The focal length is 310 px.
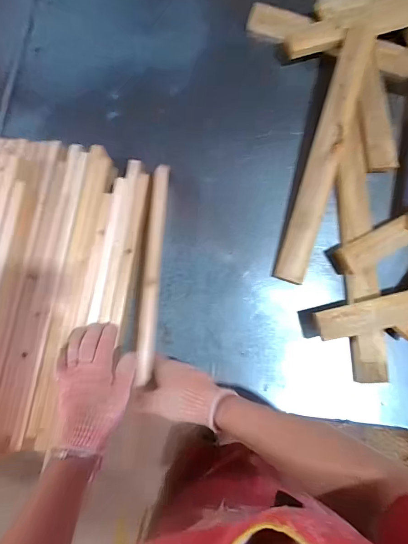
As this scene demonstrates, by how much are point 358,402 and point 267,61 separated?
0.68 m

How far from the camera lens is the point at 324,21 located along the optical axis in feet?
2.15

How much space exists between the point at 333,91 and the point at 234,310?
1.536 feet

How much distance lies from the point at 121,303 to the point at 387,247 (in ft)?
1.62

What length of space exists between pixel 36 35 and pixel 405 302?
90.2 centimetres

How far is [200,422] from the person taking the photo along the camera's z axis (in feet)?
1.33

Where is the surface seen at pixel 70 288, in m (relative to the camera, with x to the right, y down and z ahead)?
(-0.224, 0.028, 0.527)

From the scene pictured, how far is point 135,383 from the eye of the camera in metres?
0.49

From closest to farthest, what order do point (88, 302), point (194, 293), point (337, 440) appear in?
point (337, 440)
point (88, 302)
point (194, 293)

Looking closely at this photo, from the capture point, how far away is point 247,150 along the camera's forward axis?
61.5 cm

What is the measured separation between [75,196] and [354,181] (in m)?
0.51

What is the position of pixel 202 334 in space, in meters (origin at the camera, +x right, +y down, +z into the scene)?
(-0.002, 0.114, 0.567)

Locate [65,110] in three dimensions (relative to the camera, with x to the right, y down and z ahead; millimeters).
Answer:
(-293, -341, 668)

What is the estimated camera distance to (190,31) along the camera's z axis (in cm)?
69.4

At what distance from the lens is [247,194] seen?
0.62m

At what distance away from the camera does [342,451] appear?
328 mm

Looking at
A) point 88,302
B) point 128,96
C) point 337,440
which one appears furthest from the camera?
point 128,96

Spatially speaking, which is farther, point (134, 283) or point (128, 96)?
point (128, 96)

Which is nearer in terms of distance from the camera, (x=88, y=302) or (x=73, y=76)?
(x=88, y=302)

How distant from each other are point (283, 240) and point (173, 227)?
0.701 ft

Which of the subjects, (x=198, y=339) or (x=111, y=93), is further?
(x=111, y=93)

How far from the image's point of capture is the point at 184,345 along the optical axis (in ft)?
1.84

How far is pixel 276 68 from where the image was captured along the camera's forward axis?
0.64 m
